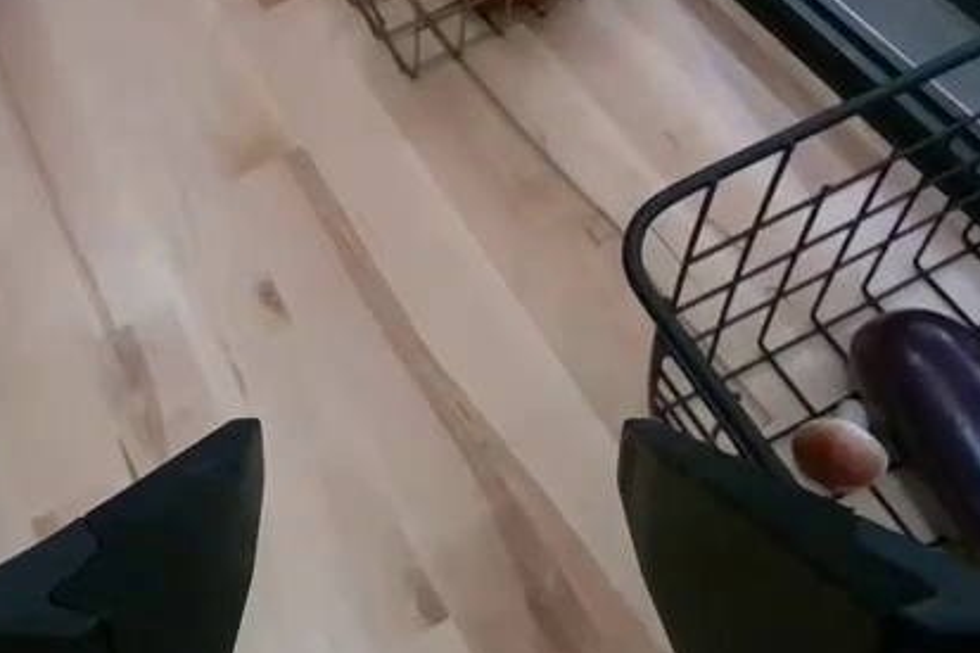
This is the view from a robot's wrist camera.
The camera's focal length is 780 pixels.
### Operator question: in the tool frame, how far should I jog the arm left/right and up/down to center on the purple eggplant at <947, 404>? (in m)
right: 0.176m, down: 0.058m

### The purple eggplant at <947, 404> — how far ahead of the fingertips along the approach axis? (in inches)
5.3in

